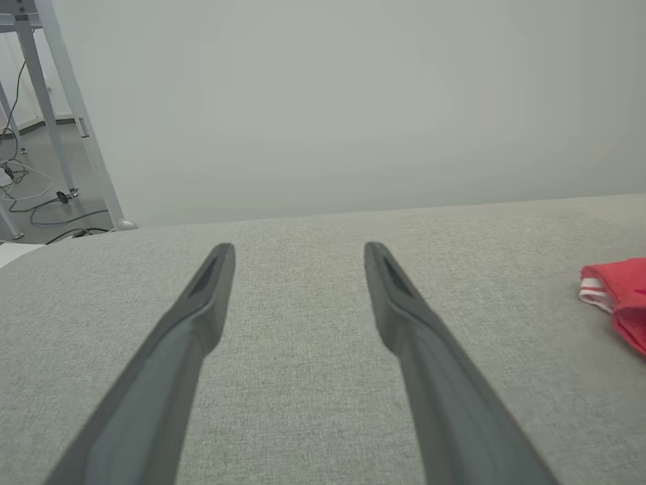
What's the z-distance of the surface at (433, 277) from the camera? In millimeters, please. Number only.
307
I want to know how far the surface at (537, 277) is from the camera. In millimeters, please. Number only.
308
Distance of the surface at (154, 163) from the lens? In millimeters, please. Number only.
591
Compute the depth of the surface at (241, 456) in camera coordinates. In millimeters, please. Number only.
181
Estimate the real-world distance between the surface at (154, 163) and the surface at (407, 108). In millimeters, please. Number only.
472
